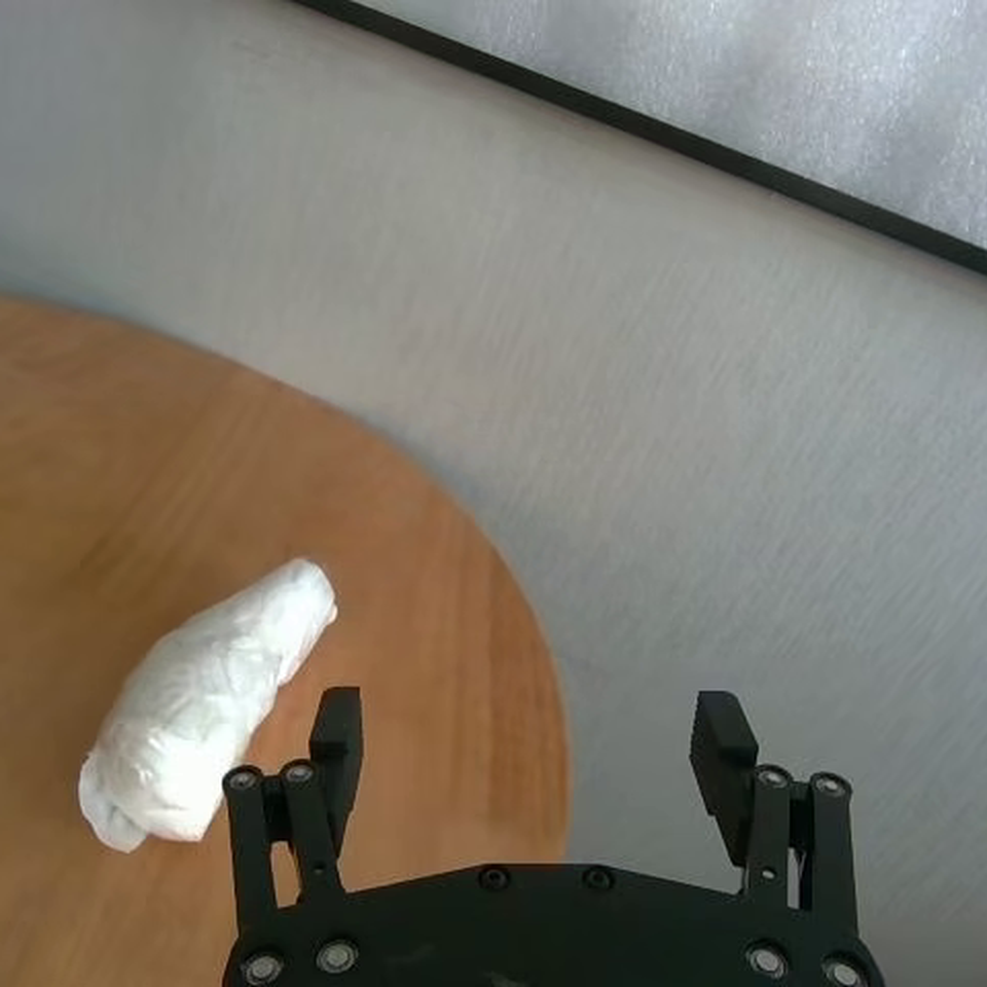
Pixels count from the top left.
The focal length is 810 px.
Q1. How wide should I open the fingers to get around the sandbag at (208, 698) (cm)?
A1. 4.5 centimeters.

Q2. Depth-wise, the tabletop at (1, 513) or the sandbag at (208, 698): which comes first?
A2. The sandbag.

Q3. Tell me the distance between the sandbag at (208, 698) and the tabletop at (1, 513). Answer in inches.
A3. 7.2 inches.

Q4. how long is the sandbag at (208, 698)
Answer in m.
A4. 0.120 meters.

